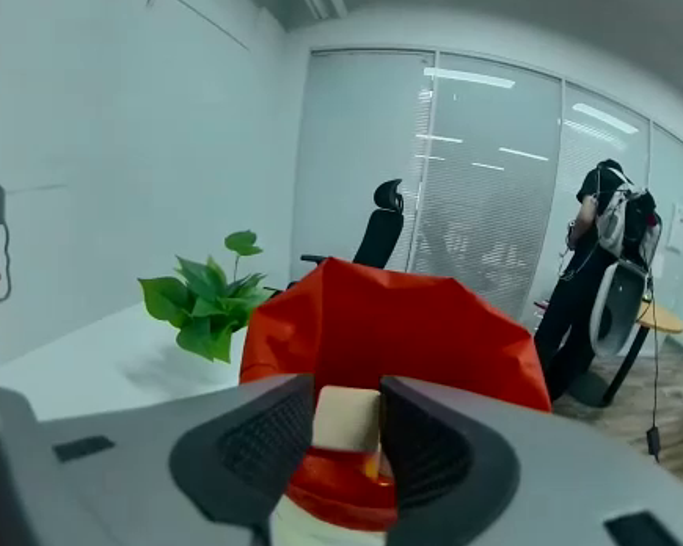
Quick one: depth of pixel [463, 124] (meters)? Roughly is fine.
=> The depth is 1.5 m.
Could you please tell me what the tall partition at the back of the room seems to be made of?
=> It seems to be made of glass panels, with blinds visible behind some of them.
Could you check which is nearer to the camera, pixel [311, 203] or pixel [445, 300]?
=> I'd say pixel [445, 300].
How much is the distance from pixel [311, 203] to pixel [445, 300] (meters)? Roughly is fine.
=> Approximately 2.0 m.
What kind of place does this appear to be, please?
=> An office room
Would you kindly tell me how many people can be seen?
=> One person
